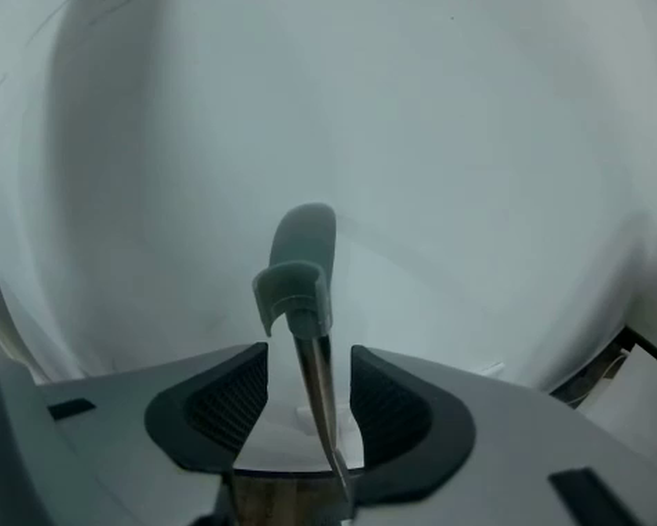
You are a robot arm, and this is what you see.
[request] Along the viewing direction, how far away is the spot at column 346, row 433?
A: 19.8 cm B: 48.9 cm C: 12.6 cm D: 31.1 cm
[reply] D
[request] Kindly provide the distance between the spot at column 363, row 254 and the spot at column 224, row 255.
A: 7.8 cm B: 12.5 cm C: 4.9 cm
[reply] B
[request] Would the spot at column 204, row 122 be farther from the viewpoint than the spot at column 224, row 255?
A: Yes B: No
[reply] B
[request] Check: the spot at column 363, row 254 nearer than 11 cm to camera?
A: Yes B: No
[reply] B
[request] How far off is the spot at column 257, row 223 from whoever took this picture?
A: 16.7 cm B: 11.4 cm
[reply] A
[request] I need to know: is the spot at column 302, row 74 over 7.4 cm from the camera?
A: No B: Yes
[reply] B
